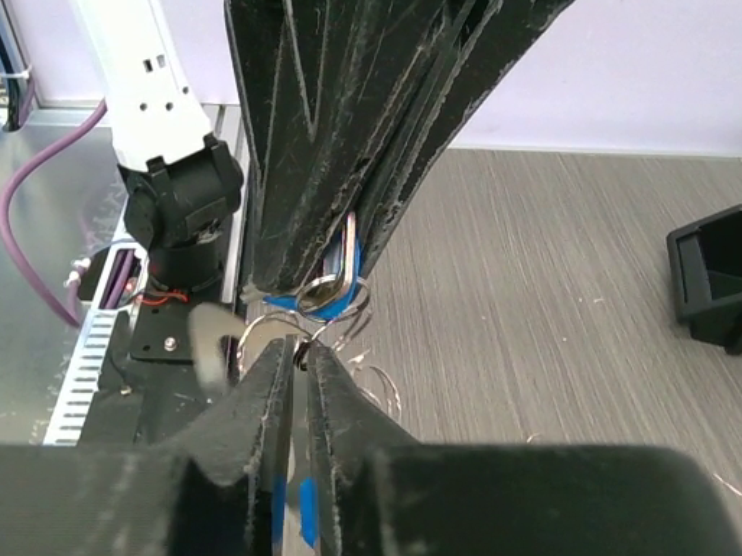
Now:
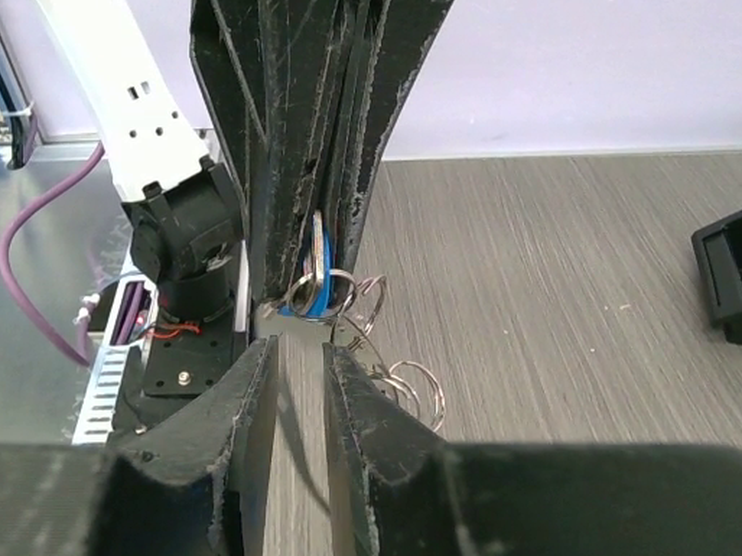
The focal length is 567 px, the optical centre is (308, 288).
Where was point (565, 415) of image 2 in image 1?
[533, 398]
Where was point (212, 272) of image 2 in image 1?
[203, 244]
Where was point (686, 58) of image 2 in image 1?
[676, 64]
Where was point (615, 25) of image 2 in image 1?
[610, 26]
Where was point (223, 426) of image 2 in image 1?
on the gripper
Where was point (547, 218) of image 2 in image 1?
[531, 211]
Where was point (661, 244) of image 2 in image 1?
[638, 243]
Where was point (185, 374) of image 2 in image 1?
[171, 340]
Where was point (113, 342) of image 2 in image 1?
[102, 306]
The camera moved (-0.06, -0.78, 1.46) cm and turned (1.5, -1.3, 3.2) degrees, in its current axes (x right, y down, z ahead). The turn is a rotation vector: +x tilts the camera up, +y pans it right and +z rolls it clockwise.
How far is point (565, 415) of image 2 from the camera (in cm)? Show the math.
Same point in image 1: (533, 398)
Lens distortion: small
With the camera's turn undone = (533, 398) rotated by (-1.5, 1.3, -3.2) degrees = (556, 401)
Disparity in y = 401 - 415 = -14 px
Pixels from centre = 401 - 288 = 113 px
Depth = (focal length * move down - pixels from centre * move ahead) / disparity = (567 * (-0.78) - 113 * 1.46) / (-14) = (-442.26 - 164.98) / (-14) = -607.24 / (-14) = 43.4 cm
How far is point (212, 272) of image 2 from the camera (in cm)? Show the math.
Same point in image 1: (203, 244)
Lens distortion: small
With the camera's turn undone = (203, 244) rotated by (-1.5, 1.3, -3.2) degrees = (215, 265)
Disparity in y = 265 - 272 = -7 px, too small to triangulate
Estimated depth ≈ 45.7 cm
